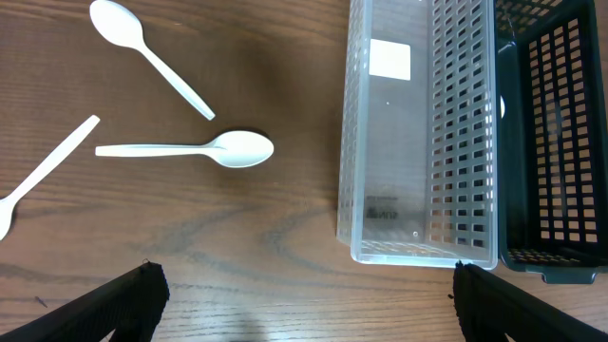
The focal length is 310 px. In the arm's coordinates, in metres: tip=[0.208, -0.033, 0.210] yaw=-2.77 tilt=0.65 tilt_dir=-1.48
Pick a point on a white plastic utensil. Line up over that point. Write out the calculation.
White plastic utensil: at (239, 148)
Spot straight below the gripper: (260, 239)
Error right in the image ≈ -0.024 m
Error up in the image ≈ 0.090 m
Image right, in the arm's axes = (cos(yaw), sin(yaw)) = (cos(-2.77), sin(-2.77)) = (-0.932, -0.363)
Image up, in the arm's axes = (-sin(yaw), cos(yaw)) = (0.363, -0.932)
Move = error right · image right + error up · image up = -0.024 · (-0.932, -0.363) + 0.090 · (0.363, -0.932) = (0.055, -0.075) m
Target = tip + move = (0.208, -0.033) + (0.055, -0.075) = (0.263, -0.108) m
Length of the move = √(0.055² + (-0.075)²) = 0.093 m
Lined up before moving (within 0.02 m)? 0.093 ≥ 0.02, so no
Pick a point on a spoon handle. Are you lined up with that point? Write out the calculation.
Spoon handle: at (178, 84)
Spot straight below the gripper: (260, 239)
Error right in the image ≈ -0.089 m
Error up in the image ≈ 0.155 m
Image right, in the arm's axes = (cos(yaw), sin(yaw)) = (cos(-2.77), sin(-2.77)) = (-0.932, -0.363)
Image up, in the arm's axes = (-sin(yaw), cos(yaw)) = (0.363, -0.932)
Move = error right · image right + error up · image up = -0.089 · (-0.932, -0.363) + 0.155 · (0.363, -0.932) = (0.139, -0.112) m
Target = tip + move = (0.208, -0.033) + (0.139, -0.112) = (0.347, -0.145) m
Length of the move = √(0.139² + (-0.112)²) = 0.179 m
Lined up (within 0.02 m)? 0.179 ≥ 0.02, so no
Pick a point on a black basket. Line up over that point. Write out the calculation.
Black basket: at (552, 124)
Spot straight below the gripper: (260, 239)
Error right in the image ≈ 0.323 m
Error up in the image ≈ 0.130 m
Image right, in the arm's axes = (cos(yaw), sin(yaw)) = (cos(-2.77), sin(-2.77)) = (-0.932, -0.363)
Image up, in the arm's axes = (-sin(yaw), cos(yaw)) = (0.363, -0.932)
Move = error right · image right + error up · image up = 0.323 · (-0.932, -0.363) + 0.130 · (0.363, -0.932) = (-0.254, -0.238) m
Target = tip + move = (0.208, -0.033) + (-0.254, -0.238) = (-0.046, -0.271) m
Length of the move = √((-0.254)² + (-0.238)²) = 0.348 m
Lined up before moving (within 0.02 m)? 0.348 ≥ 0.02, so no
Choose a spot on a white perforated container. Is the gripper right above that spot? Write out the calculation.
White perforated container: at (416, 210)
Spot straight below the gripper: (260, 239)
Error right in the image ≈ 0.171 m
Error up in the image ≈ 0.032 m
Image right, in the arm's axes = (cos(yaw), sin(yaw)) = (cos(-2.77), sin(-2.77)) = (-0.932, -0.363)
Image up, in the arm's axes = (-sin(yaw), cos(yaw)) = (0.363, -0.932)
Move = error right · image right + error up · image up = 0.171 · (-0.932, -0.363) + 0.032 · (0.363, -0.932) = (-0.148, -0.092) m
Target = tip + move = (0.208, -0.033) + (-0.148, -0.092) = (0.060, -0.125) m
Length of the move = √((-0.148)² + (-0.092)²) = 0.174 m
Lined up (within 0.02 m)? 0.174 ≥ 0.02, so no
